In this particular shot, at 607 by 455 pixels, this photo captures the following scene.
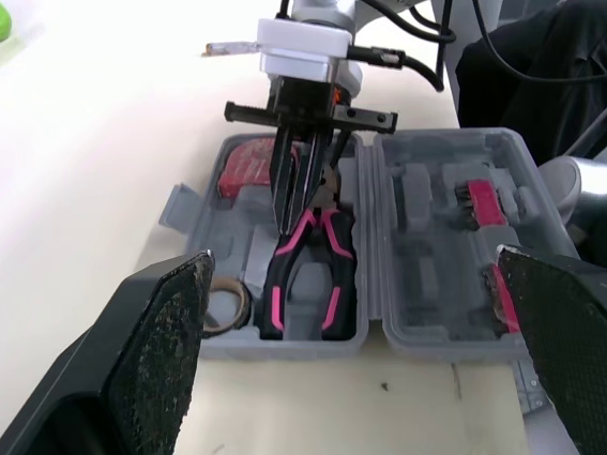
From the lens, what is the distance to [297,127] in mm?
272

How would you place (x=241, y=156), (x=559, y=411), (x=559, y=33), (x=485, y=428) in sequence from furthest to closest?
(x=559, y=33) → (x=241, y=156) → (x=485, y=428) → (x=559, y=411)

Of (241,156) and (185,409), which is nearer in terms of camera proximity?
(185,409)

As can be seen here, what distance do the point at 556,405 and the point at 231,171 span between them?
278 mm

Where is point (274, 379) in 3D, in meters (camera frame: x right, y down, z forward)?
(-0.015, 0.081, 0.228)

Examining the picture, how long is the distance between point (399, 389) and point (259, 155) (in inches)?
7.90

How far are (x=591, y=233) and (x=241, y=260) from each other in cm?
34.8

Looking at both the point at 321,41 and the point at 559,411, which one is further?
the point at 321,41

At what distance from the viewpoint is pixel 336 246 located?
0.265m

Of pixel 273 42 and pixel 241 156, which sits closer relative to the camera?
pixel 273 42

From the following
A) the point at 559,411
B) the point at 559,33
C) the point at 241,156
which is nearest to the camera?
the point at 559,411

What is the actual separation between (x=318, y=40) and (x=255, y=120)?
8.5 cm

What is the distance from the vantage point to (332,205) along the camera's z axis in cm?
29.2

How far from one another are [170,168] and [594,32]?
694 mm

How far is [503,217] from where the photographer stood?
268 mm

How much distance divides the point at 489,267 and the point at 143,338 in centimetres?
22.2

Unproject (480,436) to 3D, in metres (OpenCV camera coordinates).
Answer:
(0.084, 0.099, 0.198)

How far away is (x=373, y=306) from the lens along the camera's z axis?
0.232m

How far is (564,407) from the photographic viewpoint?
77mm

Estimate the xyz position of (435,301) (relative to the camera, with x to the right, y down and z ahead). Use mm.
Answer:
(77, 43, 244)

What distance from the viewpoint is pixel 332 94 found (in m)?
0.253

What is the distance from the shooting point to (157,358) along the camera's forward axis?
7.1cm

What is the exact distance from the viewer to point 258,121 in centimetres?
28.1
